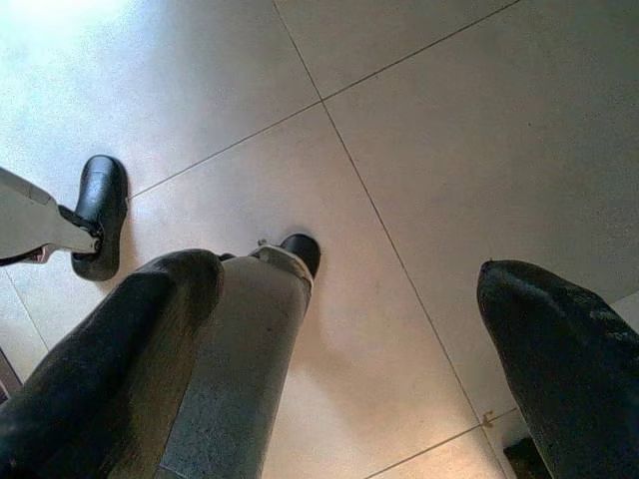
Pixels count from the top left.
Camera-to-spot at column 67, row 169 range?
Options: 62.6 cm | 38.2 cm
62.6 cm
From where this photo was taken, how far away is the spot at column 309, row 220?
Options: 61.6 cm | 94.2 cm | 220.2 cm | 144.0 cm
61.6 cm
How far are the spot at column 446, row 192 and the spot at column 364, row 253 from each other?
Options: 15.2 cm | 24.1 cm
15.2 cm
